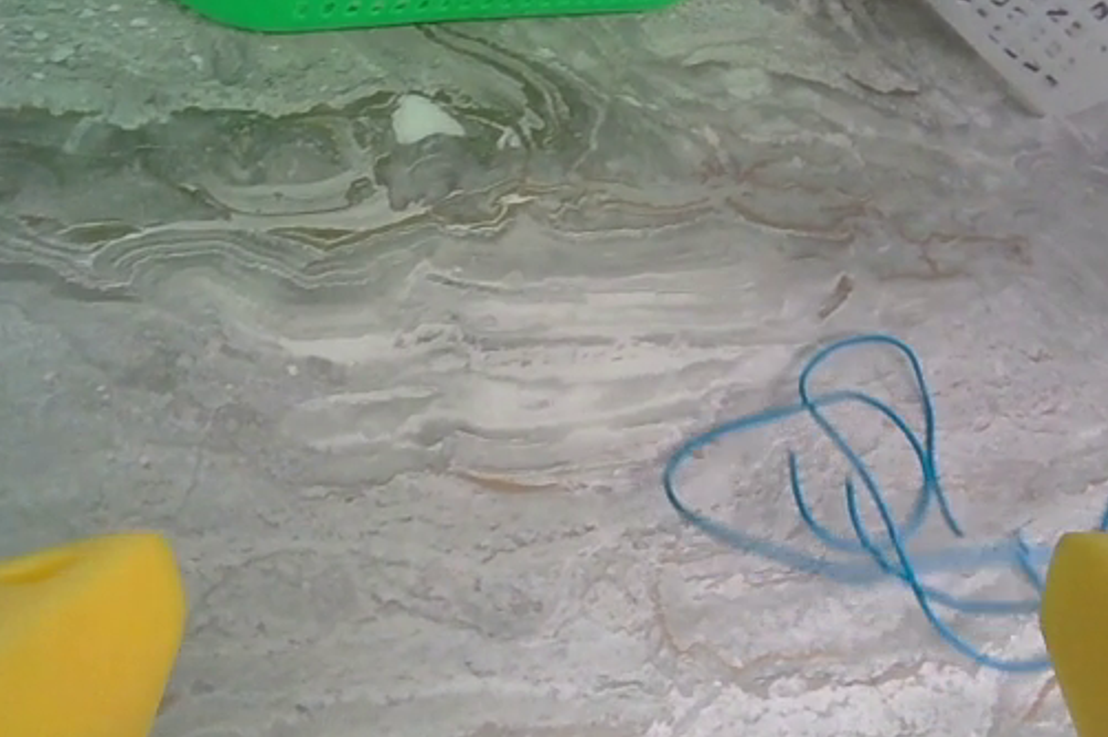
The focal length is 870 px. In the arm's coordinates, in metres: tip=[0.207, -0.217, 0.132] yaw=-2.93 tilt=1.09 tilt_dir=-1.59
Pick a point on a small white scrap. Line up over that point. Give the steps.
Small white scrap: at (420, 120)
Where the gripper would land: (390, 710)
Offset right in the image ≈ -0.013 m (as if seen from straight overhead; perspective puts the point's pixel right of the landing spot)
Offset up in the image ≈ 0.158 m
Image right, in the arm's axes = (cos(yaw), sin(yaw)) = (cos(-2.93), sin(-2.93)) = (-0.978, -0.210)
Image up, in the arm's axes = (-sin(yaw), cos(yaw)) = (0.210, -0.978)
Move = offset right × image right + offset up × image up = -0.013 × (-0.978, -0.210) + 0.158 × (0.210, -0.978) = (0.046, -0.152) m
Goal = tip + move = (0.207, -0.217) + (0.046, -0.152) = (0.253, -0.369) m
Length of the move = √(0.046² + (-0.152)²) = 0.159 m
Lined up to begin with (within 0.02 m)? 0.159 ≥ 0.02, so no
